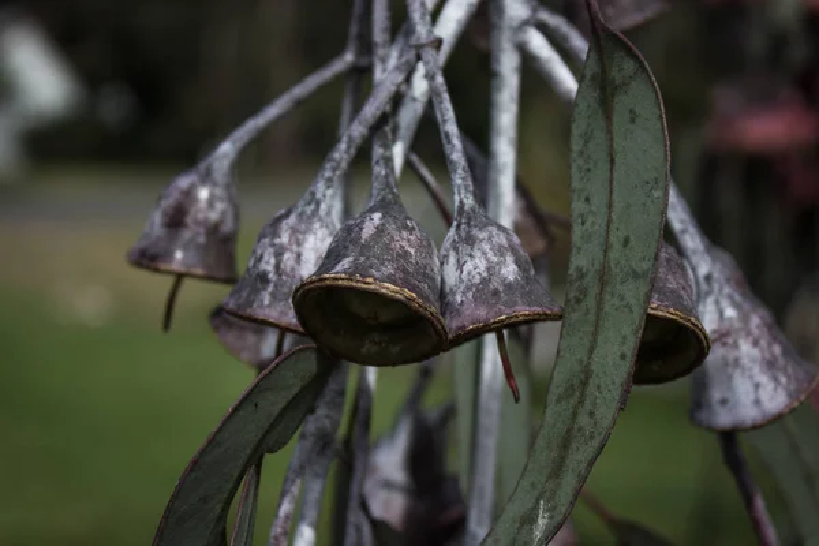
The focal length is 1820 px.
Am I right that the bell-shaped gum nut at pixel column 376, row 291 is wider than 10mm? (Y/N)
Y

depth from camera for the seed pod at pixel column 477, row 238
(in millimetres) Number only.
255

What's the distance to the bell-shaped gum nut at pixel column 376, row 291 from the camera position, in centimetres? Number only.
25

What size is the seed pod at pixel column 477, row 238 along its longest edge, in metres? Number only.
0.05

